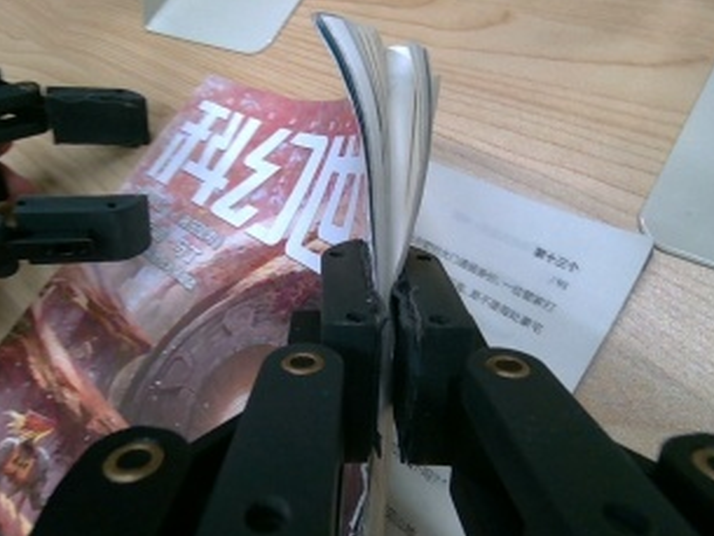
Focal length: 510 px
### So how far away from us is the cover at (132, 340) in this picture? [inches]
7in

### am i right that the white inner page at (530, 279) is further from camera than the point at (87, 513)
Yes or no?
yes

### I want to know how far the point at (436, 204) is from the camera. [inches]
7in

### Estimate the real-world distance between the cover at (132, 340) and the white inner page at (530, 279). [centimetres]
14cm

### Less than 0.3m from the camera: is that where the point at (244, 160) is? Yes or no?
yes

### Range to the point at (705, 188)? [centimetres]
14cm

